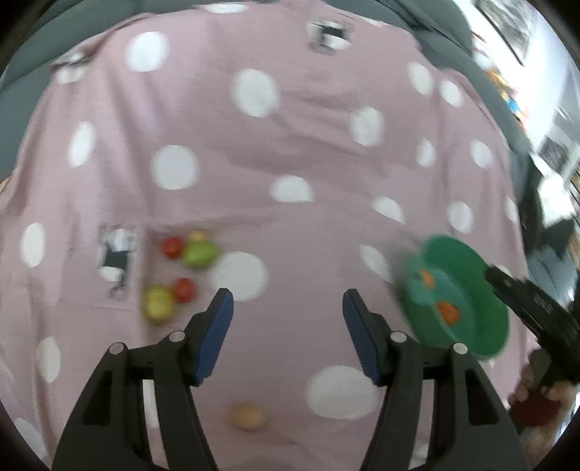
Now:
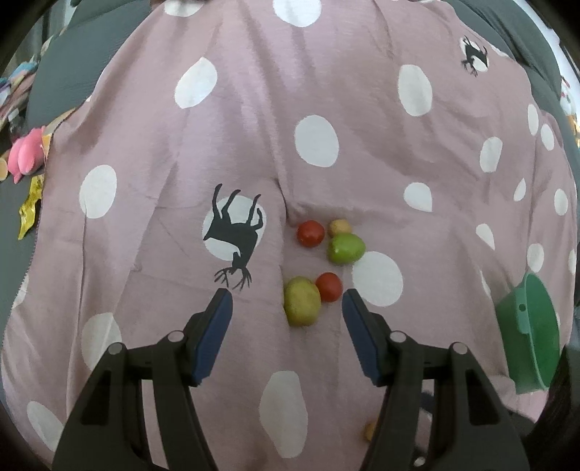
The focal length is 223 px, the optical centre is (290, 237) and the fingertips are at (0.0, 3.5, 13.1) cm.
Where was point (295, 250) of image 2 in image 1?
[161, 264]
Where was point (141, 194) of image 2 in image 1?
[58, 241]
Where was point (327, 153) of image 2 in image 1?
[184, 175]
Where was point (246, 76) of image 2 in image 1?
[113, 129]
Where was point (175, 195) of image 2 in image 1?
[78, 237]
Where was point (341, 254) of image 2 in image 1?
[191, 261]
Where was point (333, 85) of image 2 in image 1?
[181, 113]
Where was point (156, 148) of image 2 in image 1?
[63, 203]
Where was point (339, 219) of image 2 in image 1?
[195, 230]
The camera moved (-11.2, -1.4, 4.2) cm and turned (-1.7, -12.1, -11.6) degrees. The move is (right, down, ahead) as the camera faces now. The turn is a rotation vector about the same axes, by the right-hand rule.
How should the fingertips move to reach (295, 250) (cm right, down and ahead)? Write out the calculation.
Match in image 1: (161, 264)
Lens distortion: too large to triangulate
Estimated depth ≈ 23.4 cm
Right of the camera = (x − centre x) × depth ÷ focal length = (295 − 290) × 23.4 ÷ 223 = 0.5 cm
Down from the camera = (y − centre y) × depth ÷ focal length = (250 − 237) × 23.4 ÷ 223 = 1.4 cm
From the fingertips = (right, down, depth) − fingertips = (0.5, 1.4, 23.4) − (0.0, 3.5, 13.1) = (0.5, -2.1, 10.3) cm
Is that point where the fingertips would close? no
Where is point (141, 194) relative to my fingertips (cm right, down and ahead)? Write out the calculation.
Match in image 1: (58, 241)
Lens distortion: too large to triangulate
Estimated depth ≈ 20.5 cm
Right of the camera ≈ -16.7 cm
Down from the camera ≈ -4.9 cm
From the fingertips = (right, down, depth) − fingertips = (-16.7, -4.9, 20.5) − (0.0, 3.5, 13.1) = (-16.7, -8.4, 7.4) cm
Is that point where the fingertips would close? no
